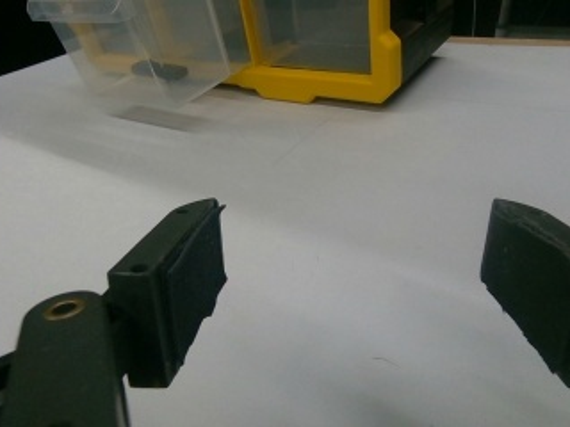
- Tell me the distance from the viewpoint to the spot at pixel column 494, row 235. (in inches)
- 3.6 in
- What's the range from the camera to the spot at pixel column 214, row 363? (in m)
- 0.148 m
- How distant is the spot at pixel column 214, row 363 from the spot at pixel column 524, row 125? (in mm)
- 242 mm
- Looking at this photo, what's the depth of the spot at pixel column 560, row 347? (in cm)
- 7.1 cm
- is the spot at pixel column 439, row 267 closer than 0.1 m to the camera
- no
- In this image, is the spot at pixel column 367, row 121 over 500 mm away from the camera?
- no
